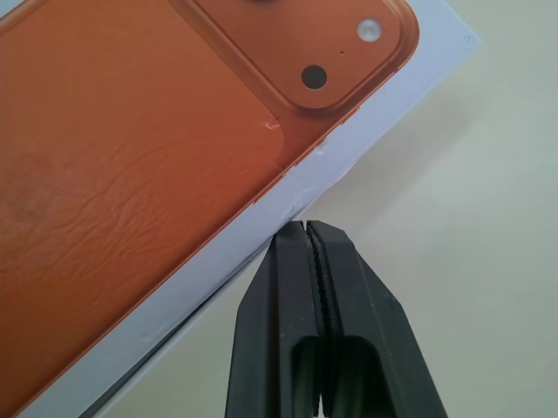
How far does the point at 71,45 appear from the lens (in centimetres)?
9.3

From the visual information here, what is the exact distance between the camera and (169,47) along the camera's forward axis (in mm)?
95

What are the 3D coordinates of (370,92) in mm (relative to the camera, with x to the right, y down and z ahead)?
(26, -32, 94)

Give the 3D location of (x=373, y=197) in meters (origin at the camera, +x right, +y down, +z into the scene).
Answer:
(0.039, -0.005, 0.136)

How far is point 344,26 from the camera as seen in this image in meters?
0.10

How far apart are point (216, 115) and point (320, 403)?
0.241ft

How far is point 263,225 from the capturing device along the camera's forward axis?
0.09m

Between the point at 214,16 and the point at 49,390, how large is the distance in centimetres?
10.5

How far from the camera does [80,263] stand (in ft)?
0.28

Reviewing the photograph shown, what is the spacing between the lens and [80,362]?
8.1 centimetres

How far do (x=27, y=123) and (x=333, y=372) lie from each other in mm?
97

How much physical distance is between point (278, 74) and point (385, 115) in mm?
32

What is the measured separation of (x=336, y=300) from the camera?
6.5 centimetres

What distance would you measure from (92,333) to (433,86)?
4.46 inches

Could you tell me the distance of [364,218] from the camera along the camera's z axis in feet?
0.44

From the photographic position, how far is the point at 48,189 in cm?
8.8

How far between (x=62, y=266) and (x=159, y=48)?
64mm

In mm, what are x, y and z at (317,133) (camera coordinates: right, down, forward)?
(12, -20, 94)
